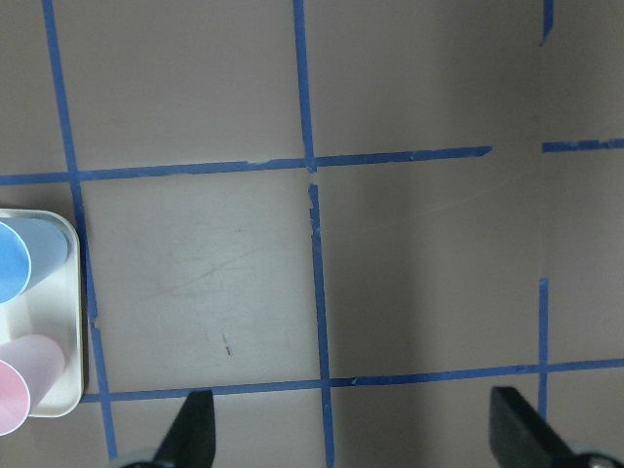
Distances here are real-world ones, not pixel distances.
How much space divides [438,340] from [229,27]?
38.7 centimetres

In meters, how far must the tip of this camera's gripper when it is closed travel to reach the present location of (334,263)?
0.318

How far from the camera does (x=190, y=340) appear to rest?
486 millimetres

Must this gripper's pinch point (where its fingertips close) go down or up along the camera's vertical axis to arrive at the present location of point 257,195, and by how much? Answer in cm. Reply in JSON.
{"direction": "up", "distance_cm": 9.9}

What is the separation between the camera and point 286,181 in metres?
0.462

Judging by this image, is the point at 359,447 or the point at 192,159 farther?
the point at 359,447

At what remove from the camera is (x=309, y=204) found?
466 millimetres

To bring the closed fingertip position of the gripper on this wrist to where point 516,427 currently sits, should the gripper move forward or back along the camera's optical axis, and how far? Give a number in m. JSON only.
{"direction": "back", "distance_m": 0.034}

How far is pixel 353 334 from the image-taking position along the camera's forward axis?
489mm

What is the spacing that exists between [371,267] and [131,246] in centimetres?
25.2

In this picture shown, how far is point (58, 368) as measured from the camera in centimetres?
46.4

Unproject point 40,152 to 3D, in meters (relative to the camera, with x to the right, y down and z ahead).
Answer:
(-0.275, -0.084, 0.452)

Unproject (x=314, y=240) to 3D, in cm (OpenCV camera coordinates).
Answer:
(0.0, 0.5, 47.2)

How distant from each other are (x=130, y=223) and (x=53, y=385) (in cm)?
18.1

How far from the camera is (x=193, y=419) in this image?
0.410 feet

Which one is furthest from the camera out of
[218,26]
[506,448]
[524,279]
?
[524,279]

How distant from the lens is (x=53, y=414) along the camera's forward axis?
0.481 metres

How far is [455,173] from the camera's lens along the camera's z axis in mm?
465

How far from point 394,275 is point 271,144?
187 mm

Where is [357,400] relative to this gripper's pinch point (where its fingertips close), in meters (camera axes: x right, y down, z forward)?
(0.035, 0.125, 0.340)

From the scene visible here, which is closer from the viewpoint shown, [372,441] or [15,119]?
[15,119]

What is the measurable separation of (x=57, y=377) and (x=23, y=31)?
345mm

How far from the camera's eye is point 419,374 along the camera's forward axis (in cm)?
49.8

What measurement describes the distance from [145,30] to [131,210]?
17.6 cm

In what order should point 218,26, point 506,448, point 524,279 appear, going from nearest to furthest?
point 506,448
point 218,26
point 524,279

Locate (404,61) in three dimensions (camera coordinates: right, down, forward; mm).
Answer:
(88, -172, 447)

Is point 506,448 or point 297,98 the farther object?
point 297,98
